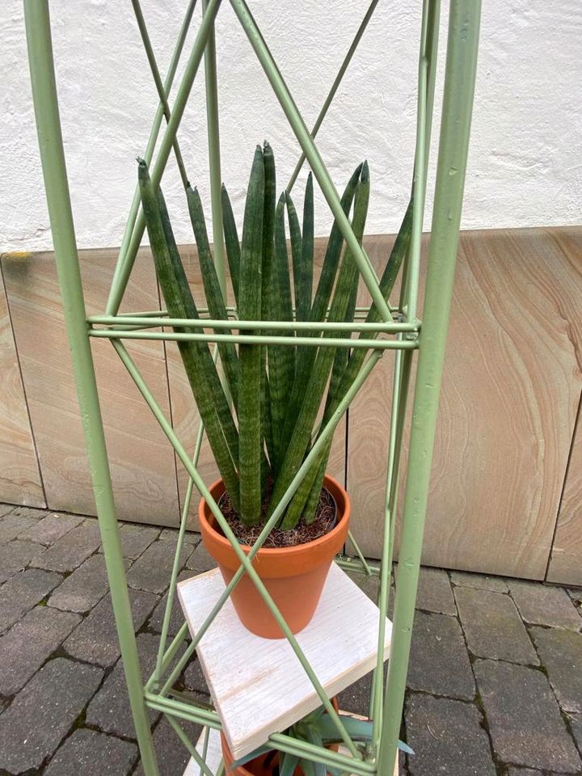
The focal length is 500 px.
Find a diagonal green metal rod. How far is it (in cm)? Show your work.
Location: (267, 527)
Edges: (118, 343), (354, 757)
Size in pixels = √((354 − 118)² + (757 − 343)²) = 477 px
Real size ≈ 53.1 cm
Distance = focal length × real size / size in pixels = 500 × 53.1 / 477 = 55.7 cm
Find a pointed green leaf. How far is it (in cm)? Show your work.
Location: (251, 352)
Edges: (248, 524), (258, 145)
Size in pixels = √((258 − 248)² + (524 − 145)²) = 379 px
Real size ≈ 43.1 cm
Distance = focal length × real size / size in pixels = 500 × 43.1 / 379 = 56.9 cm
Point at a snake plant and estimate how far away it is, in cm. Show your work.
Location: (267, 295)
Edges: (267, 146), (284, 528)
Size in pixels = √((284 − 267)² + (528 − 146)²) = 382 px
Real size ≈ 48.1 cm
Distance = focal length × real size / size in pixels = 500 × 48.1 / 382 = 63.0 cm
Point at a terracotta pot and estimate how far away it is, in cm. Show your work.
Location: (279, 568)
Edges: (225, 583), (343, 542)
Size in pixels = √((343 − 225)² + (583 − 542)²) = 125 px
Real size ≈ 16.0 cm
Distance = focal length × real size / size in pixels = 500 × 16.0 / 125 = 64.0 cm
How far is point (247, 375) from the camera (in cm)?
57.0
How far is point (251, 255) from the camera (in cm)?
53.1
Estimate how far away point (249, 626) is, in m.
0.68
